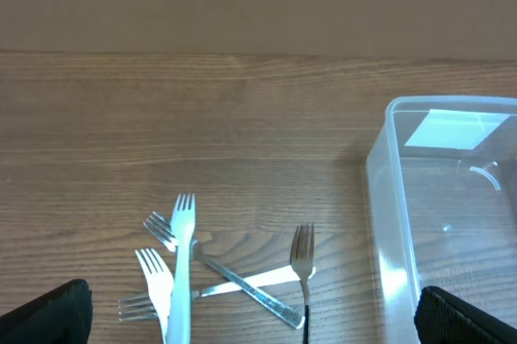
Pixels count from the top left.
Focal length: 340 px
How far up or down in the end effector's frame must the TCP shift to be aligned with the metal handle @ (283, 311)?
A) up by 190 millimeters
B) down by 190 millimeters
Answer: B) down by 190 millimeters
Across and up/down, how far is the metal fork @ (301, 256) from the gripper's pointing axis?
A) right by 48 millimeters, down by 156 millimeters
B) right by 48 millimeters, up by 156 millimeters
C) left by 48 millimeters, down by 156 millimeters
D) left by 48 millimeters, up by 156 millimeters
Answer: A) right by 48 millimeters, down by 156 millimeters
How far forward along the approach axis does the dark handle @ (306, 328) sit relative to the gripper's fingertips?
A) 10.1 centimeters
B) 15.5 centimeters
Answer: B) 15.5 centimeters
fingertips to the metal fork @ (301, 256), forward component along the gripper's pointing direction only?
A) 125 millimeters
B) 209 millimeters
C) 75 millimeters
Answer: B) 209 millimeters
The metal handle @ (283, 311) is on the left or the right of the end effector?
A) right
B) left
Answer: A) right
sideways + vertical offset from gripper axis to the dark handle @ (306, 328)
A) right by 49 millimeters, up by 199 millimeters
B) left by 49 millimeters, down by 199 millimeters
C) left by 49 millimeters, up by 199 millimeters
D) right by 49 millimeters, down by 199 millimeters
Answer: D) right by 49 millimeters, down by 199 millimeters
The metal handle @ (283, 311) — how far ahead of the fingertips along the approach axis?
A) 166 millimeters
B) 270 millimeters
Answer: A) 166 millimeters
